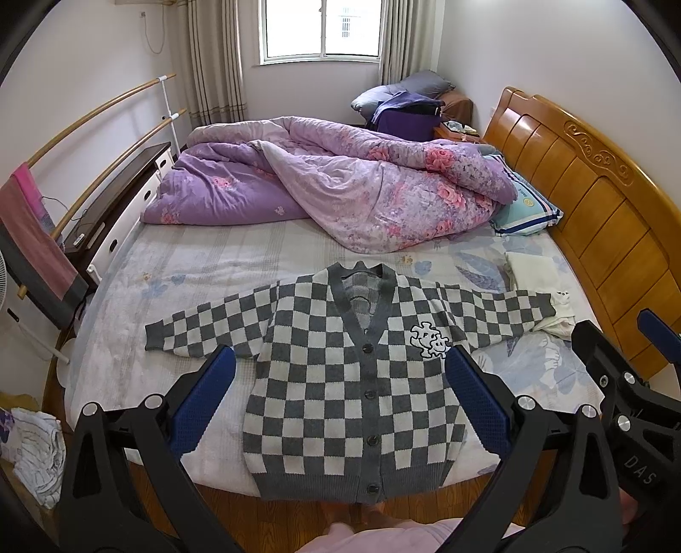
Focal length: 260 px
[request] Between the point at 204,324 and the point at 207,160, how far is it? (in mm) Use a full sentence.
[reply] Going straight from the point at 207,160 to the point at 204,324 covers 887 millimetres.
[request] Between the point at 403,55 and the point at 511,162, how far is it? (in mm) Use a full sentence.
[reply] Going straight from the point at 511,162 to the point at 403,55 covers 1930 millimetres.
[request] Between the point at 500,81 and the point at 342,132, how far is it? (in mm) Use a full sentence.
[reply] Going straight from the point at 342,132 to the point at 500,81 covers 1409 millimetres.
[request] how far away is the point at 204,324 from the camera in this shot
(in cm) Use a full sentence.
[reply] The point at 204,324 appears at a camera distance of 66.7 centimetres.
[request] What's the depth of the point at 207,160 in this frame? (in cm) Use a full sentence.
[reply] Along the camera's viewing axis, the point at 207,160 is 110.3 centimetres out.
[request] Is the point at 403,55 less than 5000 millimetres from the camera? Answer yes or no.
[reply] Yes.
